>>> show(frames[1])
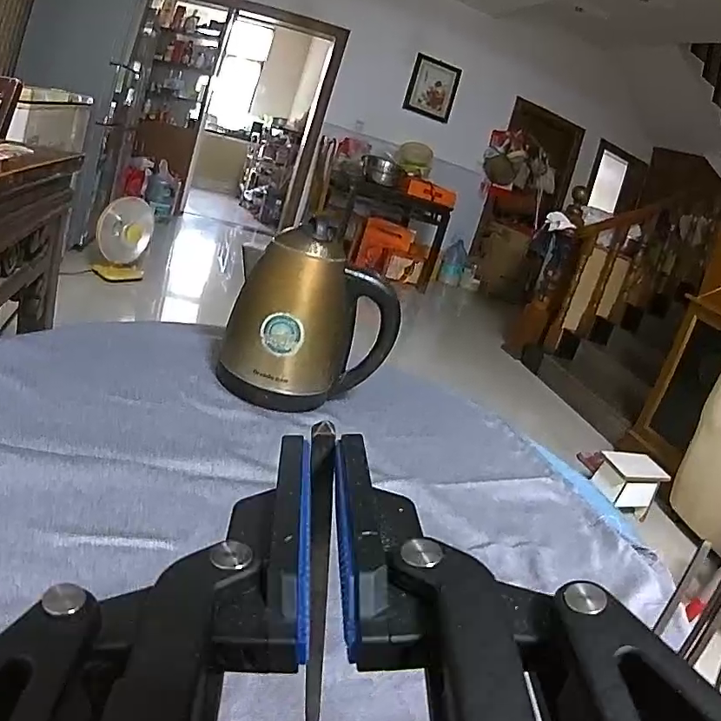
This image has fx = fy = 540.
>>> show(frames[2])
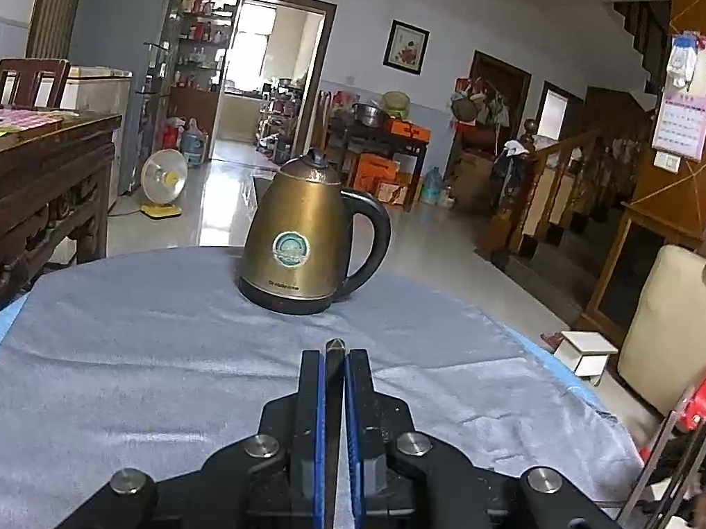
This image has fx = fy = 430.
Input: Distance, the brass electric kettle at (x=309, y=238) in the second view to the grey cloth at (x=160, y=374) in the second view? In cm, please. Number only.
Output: 27.4
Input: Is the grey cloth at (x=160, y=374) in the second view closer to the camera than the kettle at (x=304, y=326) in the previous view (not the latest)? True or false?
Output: true
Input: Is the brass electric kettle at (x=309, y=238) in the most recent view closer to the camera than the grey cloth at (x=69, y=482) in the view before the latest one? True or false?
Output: false
